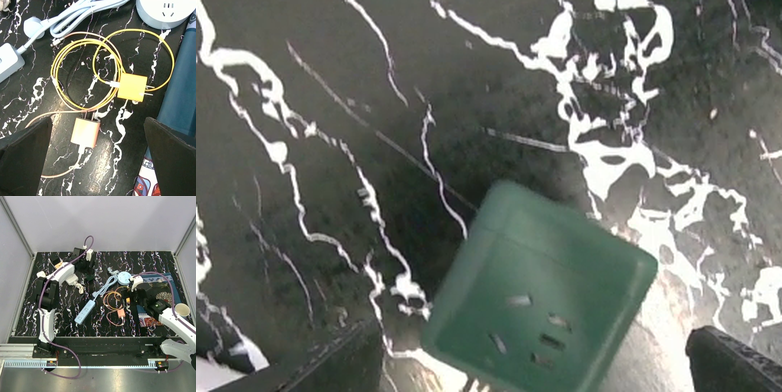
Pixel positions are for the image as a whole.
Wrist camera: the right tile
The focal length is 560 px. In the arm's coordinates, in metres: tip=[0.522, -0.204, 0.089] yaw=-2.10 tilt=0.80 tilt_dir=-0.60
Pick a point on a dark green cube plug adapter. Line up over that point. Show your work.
Dark green cube plug adapter: at (541, 295)
Going straight down, the gripper lands at: (535, 327)
Gap right in the image ≈ 0.001 m
Gap up in the image ≈ 0.010 m
Image right, in the arm's axes = (cos(yaw), sin(yaw)) = (cos(-2.10), sin(-2.10)) = (-0.505, -0.863)
Image up, in the arm's axes = (-sin(yaw), cos(yaw)) = (0.863, -0.505)
Move = gap right × image right + gap up × image up = 0.001 × (-0.505, -0.863) + 0.010 × (0.863, -0.505) = (0.008, -0.006) m
New position = tip + move = (0.522, -0.204) + (0.008, -0.006) = (0.530, -0.210) m
Length of the move = √(0.008² + (-0.006)²) = 0.010 m
Lined up to begin with (within 0.02 m)? 0.010 < 0.02, so yes
